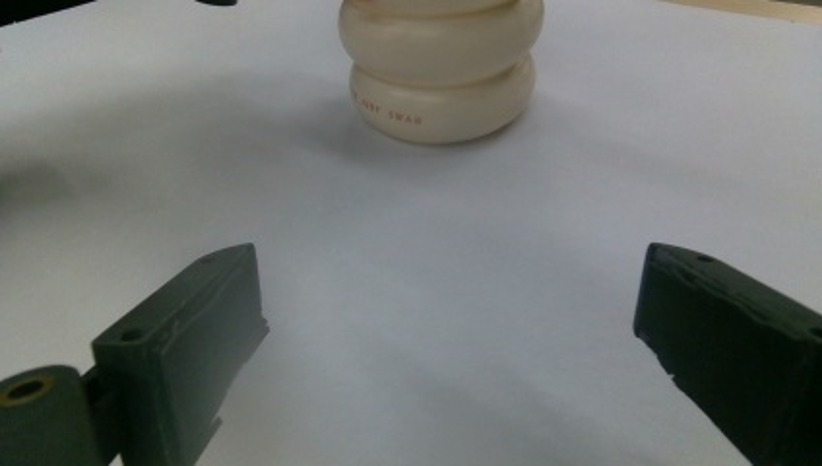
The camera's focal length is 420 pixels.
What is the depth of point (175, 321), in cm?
6.4
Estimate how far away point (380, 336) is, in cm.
14.9
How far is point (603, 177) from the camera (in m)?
0.197
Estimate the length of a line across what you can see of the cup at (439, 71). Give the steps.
Actual size ≈ 9.4 cm
Endpoints: (351, 71), (534, 71)
Apparent size = 534 - 351 = 183 px
